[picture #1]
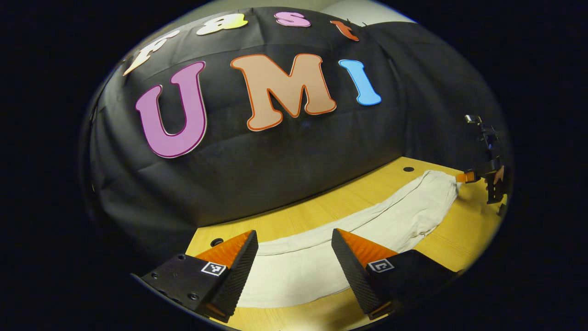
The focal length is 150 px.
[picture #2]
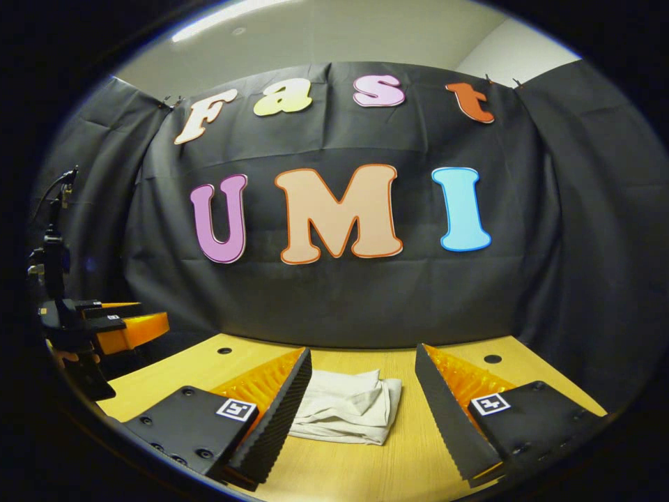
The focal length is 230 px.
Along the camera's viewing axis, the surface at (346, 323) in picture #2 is 66 centimetres out.
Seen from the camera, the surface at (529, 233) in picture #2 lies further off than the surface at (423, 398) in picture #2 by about 16 centimetres.
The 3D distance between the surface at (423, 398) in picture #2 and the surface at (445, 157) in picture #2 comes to 74 centimetres.
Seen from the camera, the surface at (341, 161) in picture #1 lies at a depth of 55 centimetres.
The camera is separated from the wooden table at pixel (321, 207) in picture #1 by 48 centimetres.
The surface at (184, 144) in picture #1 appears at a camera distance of 35 centimetres.
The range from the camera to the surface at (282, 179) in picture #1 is 50 centimetres.
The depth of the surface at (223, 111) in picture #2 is 62 centimetres.
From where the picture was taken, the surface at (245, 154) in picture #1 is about 43 centimetres away.
